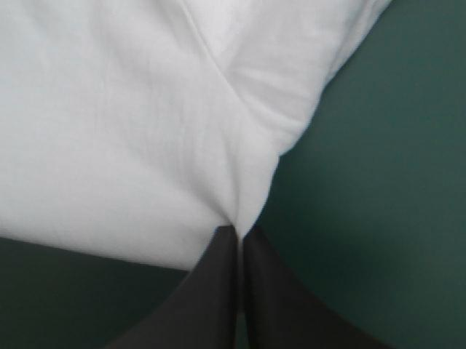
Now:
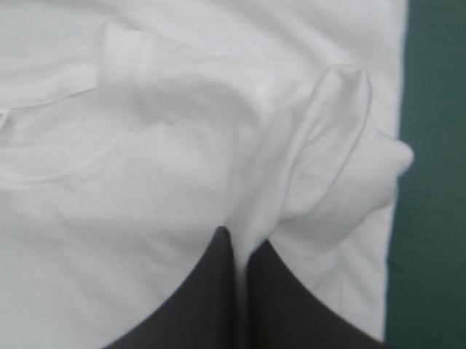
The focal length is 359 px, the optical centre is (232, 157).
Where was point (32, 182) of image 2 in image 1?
out of view
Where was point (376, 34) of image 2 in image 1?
out of view
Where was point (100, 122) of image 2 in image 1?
out of view
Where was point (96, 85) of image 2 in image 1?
out of view
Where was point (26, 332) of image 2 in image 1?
out of view
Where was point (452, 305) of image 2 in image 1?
[323, 239]
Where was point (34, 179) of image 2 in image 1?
out of view
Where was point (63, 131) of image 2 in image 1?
out of view
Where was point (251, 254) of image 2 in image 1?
on the gripper
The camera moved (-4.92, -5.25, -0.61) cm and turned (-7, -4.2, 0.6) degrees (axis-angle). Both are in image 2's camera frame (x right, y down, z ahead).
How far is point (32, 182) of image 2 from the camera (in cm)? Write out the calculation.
Match in image 1: out of view, so can't triangulate
Depth by eye ≈ 20.4 cm
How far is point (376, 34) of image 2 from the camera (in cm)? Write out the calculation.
Match in image 1: out of view, so can't triangulate
Depth by eye ≈ 16.8 cm
